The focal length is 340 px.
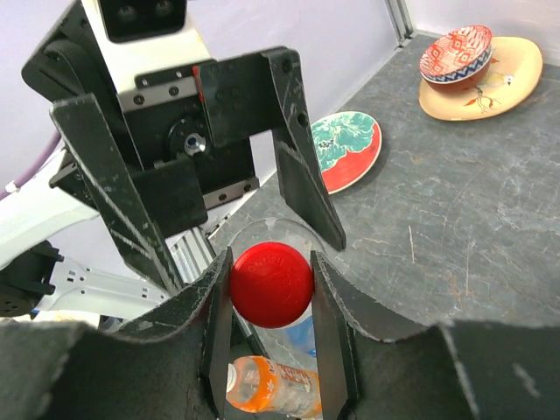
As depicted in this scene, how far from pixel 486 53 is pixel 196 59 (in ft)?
1.828

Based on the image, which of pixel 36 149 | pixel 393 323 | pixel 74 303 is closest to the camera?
pixel 393 323

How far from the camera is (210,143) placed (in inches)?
8.96

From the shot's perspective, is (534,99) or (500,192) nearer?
(500,192)

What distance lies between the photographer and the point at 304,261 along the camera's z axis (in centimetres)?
12.9

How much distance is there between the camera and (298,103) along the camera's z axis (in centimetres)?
20.7

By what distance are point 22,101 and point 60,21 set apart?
481 mm

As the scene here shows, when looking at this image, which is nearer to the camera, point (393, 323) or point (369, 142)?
point (393, 323)

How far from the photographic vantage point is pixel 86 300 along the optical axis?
464 mm

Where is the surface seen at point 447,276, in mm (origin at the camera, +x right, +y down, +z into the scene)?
(252, 97, 506)

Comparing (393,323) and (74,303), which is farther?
(74,303)

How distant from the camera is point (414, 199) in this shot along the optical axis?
596 millimetres

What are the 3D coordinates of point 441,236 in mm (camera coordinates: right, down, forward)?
(258, 41, 539)

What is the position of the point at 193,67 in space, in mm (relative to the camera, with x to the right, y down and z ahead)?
(-48, -81, 193)

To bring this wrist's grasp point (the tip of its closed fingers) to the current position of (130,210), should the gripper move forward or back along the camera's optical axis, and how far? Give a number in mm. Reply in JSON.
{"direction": "forward", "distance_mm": 19}

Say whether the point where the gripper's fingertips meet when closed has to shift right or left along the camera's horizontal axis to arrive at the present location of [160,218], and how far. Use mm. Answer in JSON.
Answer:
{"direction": "left", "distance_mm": 73}

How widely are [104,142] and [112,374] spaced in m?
0.150

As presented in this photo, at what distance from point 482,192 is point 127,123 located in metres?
0.534

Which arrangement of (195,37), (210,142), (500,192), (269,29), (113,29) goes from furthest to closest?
(269,29) → (500,192) → (210,142) → (195,37) → (113,29)

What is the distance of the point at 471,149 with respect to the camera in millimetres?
584

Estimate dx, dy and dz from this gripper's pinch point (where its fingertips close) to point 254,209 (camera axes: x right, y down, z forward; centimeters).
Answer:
(-5.5, -2.3, 65.5)

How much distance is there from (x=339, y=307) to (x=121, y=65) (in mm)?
175

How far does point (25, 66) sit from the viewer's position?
22.9cm

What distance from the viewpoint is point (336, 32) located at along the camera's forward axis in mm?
784

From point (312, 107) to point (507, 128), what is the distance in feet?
1.443

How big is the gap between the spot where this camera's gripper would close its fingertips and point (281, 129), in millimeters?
95

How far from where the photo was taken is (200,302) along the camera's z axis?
0.090 metres
